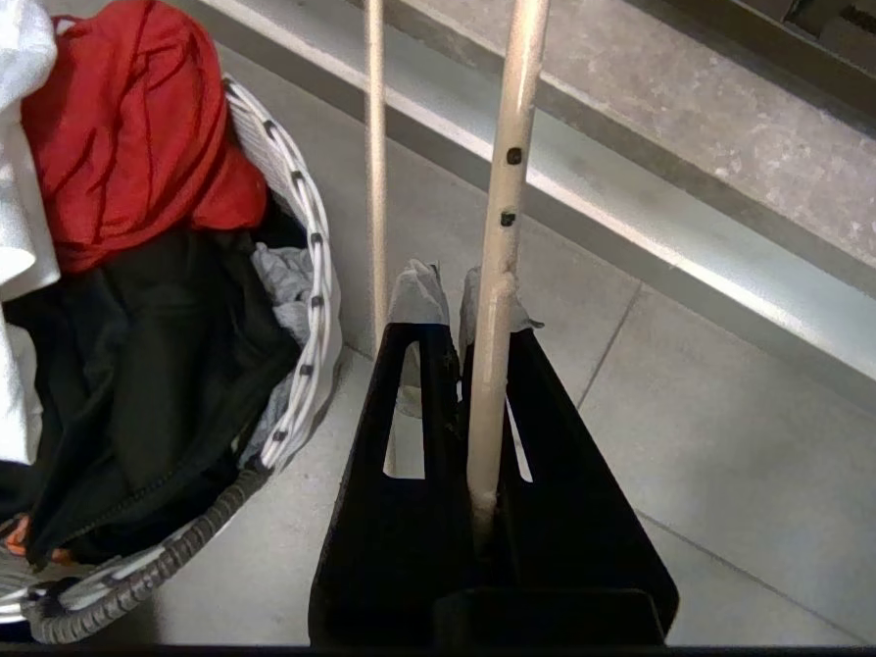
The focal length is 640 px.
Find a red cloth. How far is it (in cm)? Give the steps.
Location: (145, 168)
Edge pixels: (106, 6), (163, 230)
Size in pixels = √((163 - 106)² + (230 - 6)²) = 231 px
True size ≈ 12.4 cm
Depth = focal length · true size / size in pixels = 640 · 12.4 / 231 = 34.4 cm
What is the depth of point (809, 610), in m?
0.67
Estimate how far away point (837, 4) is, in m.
0.39
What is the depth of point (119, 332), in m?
0.37
